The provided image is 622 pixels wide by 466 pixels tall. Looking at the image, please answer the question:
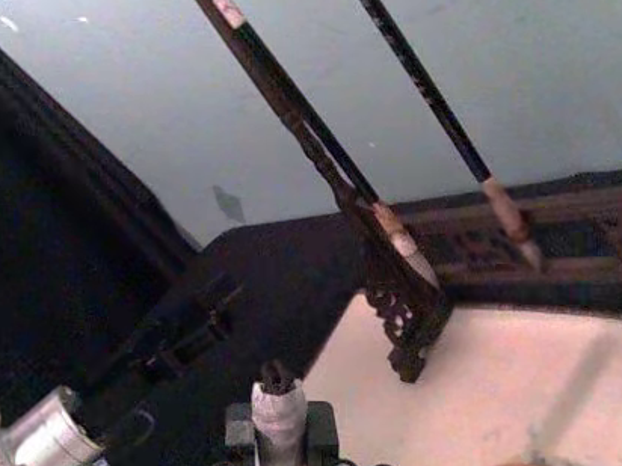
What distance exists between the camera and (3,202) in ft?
2.945

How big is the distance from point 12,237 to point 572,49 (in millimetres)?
816

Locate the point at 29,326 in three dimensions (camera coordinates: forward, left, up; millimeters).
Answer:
(899, 444, -148)

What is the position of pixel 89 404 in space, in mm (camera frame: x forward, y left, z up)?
(399, 153, -120)

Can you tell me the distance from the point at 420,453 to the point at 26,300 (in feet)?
2.399

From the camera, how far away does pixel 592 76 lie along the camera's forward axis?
1.449 ft

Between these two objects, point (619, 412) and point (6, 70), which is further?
point (6, 70)

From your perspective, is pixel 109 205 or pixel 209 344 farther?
pixel 109 205

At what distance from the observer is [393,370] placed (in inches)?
18.29

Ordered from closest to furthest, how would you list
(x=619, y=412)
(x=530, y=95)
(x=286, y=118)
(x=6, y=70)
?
(x=619, y=412) → (x=286, y=118) → (x=530, y=95) → (x=6, y=70)

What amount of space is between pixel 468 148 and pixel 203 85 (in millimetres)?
471

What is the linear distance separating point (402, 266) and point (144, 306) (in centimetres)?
71.3

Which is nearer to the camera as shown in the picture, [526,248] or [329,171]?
[526,248]

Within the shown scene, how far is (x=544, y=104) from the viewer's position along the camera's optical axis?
1.575 feet

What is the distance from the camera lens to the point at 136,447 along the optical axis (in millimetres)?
631

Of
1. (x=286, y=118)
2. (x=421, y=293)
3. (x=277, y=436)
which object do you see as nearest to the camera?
(x=277, y=436)

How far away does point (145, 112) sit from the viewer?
824mm

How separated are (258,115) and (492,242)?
39.5cm

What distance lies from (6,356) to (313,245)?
525 mm

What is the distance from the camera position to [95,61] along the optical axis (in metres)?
0.794

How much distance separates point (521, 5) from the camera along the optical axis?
1.408 feet

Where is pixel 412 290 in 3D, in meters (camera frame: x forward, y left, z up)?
(0.436, -0.072, -0.041)

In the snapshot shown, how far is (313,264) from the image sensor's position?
2.219 ft
